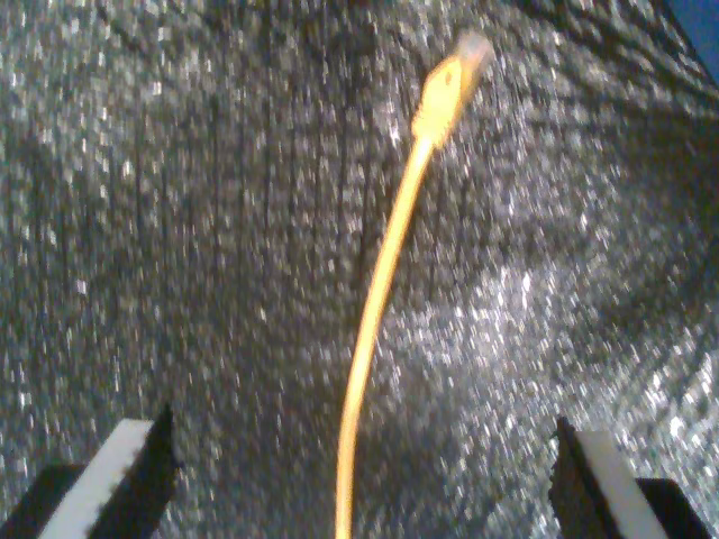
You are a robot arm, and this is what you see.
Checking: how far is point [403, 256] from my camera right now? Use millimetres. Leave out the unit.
259
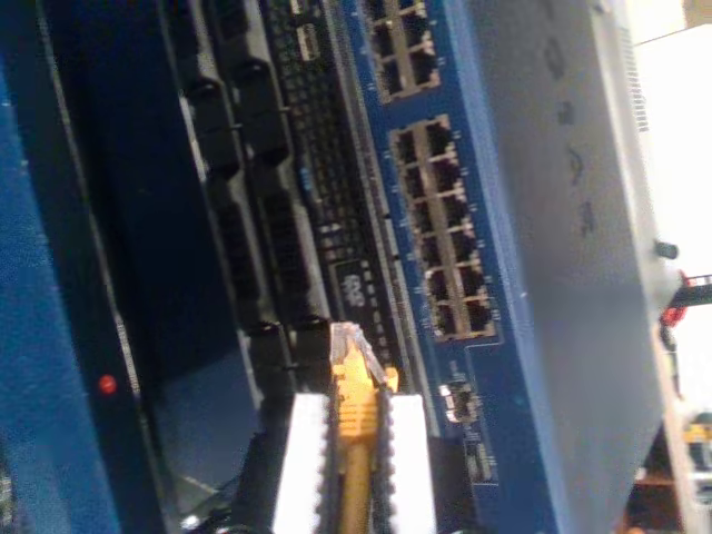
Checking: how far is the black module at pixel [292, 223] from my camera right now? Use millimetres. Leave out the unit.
290
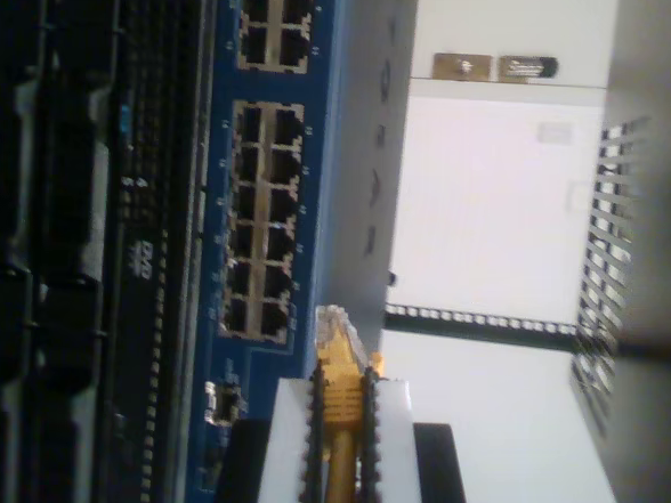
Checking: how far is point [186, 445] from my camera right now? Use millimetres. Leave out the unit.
271
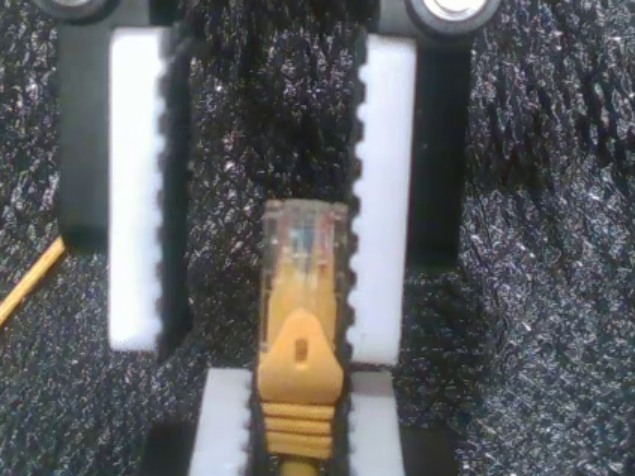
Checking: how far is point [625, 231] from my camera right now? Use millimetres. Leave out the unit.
406
